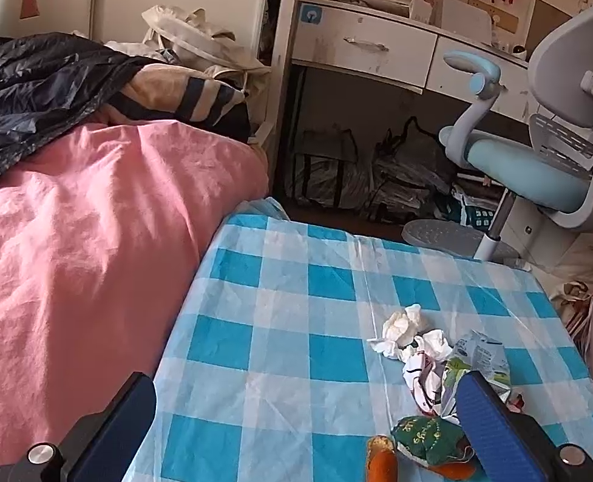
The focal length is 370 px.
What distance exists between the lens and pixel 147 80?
0.597m

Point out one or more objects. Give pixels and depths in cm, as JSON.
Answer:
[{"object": "dark jacket", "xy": [21, 101], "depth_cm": 51.5}, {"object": "carton", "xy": [482, 359], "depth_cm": 30.4}, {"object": "green wrapper", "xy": [428, 438], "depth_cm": 23.7}, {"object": "pink duvet", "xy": [3, 271], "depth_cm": 27.6}]

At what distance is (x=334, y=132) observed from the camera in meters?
1.609

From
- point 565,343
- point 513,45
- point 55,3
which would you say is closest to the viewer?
point 565,343

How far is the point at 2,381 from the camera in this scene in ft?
0.641

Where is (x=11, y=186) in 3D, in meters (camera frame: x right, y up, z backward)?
(-0.381, 0.082, -0.392)

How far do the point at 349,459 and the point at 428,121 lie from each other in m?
1.580

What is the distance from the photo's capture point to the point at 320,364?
332mm

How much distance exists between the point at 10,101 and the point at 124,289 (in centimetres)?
52.3

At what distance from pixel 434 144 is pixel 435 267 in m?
1.233

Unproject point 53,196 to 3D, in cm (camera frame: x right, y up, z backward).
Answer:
(-29.4, 6.0, -38.2)

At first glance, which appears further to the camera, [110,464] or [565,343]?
[565,343]

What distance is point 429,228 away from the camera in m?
1.138

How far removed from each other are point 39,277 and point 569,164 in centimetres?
92.2

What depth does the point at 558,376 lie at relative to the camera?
0.348 metres

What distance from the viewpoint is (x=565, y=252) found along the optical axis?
0.843 m

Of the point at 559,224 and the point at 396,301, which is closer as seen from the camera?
the point at 396,301

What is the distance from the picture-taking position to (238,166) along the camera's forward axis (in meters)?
0.603
